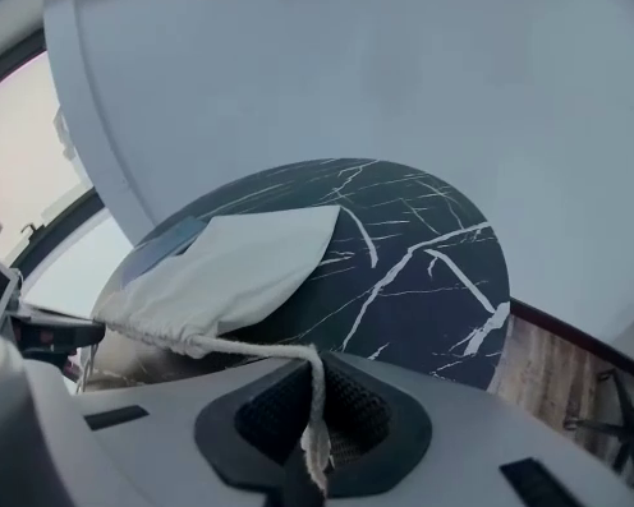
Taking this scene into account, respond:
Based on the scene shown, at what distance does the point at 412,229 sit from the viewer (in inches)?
9.53

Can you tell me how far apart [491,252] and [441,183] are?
0.214m

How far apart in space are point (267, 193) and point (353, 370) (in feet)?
1.497

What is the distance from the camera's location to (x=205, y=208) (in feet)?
1.612

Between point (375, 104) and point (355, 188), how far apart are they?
56.1 cm

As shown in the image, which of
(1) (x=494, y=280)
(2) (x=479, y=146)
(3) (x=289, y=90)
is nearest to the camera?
(1) (x=494, y=280)

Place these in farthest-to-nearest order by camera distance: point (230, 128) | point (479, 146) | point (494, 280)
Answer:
point (230, 128), point (479, 146), point (494, 280)

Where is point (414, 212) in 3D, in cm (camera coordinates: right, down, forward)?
(14.9, -6.3, 27.2)

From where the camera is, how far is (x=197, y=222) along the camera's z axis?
38.8 cm

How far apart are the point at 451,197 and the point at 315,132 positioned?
2.571ft

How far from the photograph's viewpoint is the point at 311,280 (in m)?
0.208

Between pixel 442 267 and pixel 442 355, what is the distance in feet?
0.319

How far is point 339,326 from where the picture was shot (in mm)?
160

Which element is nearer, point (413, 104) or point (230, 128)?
point (413, 104)

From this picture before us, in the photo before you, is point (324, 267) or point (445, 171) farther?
point (445, 171)

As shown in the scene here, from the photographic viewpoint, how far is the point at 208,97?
56.3 cm

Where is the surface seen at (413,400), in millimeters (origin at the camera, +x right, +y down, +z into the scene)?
(33, 50, 52)

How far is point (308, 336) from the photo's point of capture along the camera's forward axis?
6.23 inches

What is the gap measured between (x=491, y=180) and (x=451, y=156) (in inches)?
6.42

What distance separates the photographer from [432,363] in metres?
0.118

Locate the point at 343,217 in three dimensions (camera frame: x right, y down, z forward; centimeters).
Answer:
(4.1, -5.6, 29.7)

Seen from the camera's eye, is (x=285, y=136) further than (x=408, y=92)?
Yes

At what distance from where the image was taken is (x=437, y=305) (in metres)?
0.152
